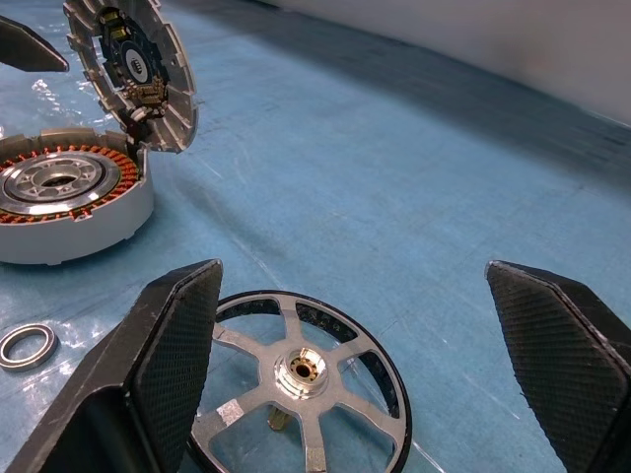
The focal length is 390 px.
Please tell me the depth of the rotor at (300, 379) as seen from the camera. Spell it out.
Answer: Thirteen centimetres
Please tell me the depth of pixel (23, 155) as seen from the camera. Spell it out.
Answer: Twenty-one centimetres
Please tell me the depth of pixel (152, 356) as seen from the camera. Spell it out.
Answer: Six centimetres
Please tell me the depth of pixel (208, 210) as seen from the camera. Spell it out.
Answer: Twenty-three centimetres
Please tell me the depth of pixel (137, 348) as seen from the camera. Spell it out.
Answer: Six centimetres
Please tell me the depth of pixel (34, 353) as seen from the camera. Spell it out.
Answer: Fifteen centimetres
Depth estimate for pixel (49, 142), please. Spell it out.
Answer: Twenty-two centimetres
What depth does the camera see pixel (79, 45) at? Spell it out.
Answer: Nineteen centimetres
